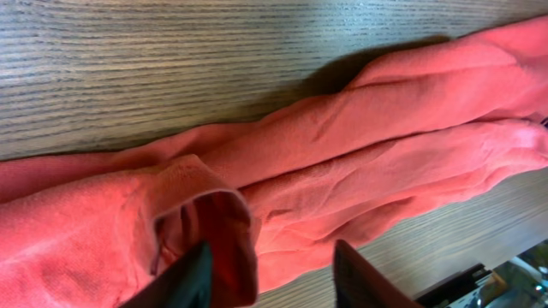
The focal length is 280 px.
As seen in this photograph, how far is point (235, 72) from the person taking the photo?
0.128 m

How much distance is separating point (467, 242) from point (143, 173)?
0.451 metres

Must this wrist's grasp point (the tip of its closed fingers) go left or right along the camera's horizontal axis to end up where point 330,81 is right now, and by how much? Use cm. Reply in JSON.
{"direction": "right", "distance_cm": 3.2}

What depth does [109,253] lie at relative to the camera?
12.2cm

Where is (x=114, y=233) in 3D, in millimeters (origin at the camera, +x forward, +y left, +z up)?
(118, 68, -33)

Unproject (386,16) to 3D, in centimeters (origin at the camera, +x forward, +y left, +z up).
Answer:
(14.7, -6.0, 7.4)

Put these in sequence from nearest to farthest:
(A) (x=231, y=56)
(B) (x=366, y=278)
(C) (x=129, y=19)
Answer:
(B) (x=366, y=278), (C) (x=129, y=19), (A) (x=231, y=56)

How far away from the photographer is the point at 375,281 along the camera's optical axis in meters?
0.065

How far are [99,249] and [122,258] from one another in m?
0.011

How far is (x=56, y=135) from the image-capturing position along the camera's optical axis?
0.362 ft

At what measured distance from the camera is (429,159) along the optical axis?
199mm

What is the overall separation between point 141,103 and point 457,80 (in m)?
0.183

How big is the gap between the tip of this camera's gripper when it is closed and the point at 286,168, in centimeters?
5.2

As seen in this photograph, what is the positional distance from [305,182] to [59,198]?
109 millimetres

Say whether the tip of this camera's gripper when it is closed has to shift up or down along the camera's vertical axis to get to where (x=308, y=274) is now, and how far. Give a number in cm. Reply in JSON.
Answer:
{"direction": "down", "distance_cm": 7.4}

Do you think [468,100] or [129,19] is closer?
[129,19]

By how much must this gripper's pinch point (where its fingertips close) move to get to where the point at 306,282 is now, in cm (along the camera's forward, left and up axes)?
(16.2, -3.1, -8.5)

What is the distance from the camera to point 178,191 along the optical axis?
0.350 feet

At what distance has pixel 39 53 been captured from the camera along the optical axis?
0.095m

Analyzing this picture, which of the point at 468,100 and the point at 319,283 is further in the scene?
the point at 319,283

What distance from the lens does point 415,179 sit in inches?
8.06

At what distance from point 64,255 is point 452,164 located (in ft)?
0.830

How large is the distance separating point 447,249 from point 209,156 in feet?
1.269

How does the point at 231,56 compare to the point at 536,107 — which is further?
the point at 536,107

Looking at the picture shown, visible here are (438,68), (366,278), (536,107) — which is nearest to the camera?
(366,278)

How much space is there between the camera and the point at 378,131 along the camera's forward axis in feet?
0.518

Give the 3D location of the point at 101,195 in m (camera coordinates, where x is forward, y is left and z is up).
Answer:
(0.108, 0.068, -0.016)
